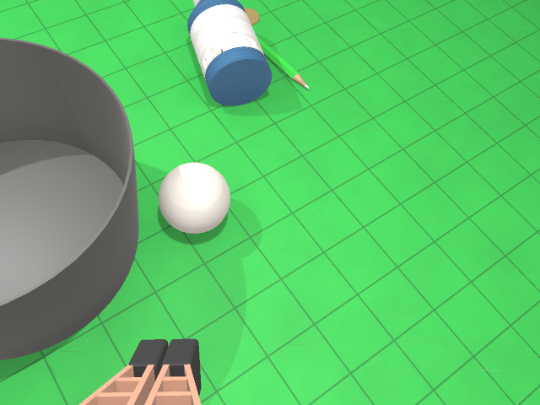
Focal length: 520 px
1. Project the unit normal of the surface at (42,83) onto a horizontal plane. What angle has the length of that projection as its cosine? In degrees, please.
4 deg
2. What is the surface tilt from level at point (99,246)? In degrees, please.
87 deg
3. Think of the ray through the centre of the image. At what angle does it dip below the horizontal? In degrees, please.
59 deg
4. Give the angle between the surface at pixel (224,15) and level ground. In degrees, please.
0 deg
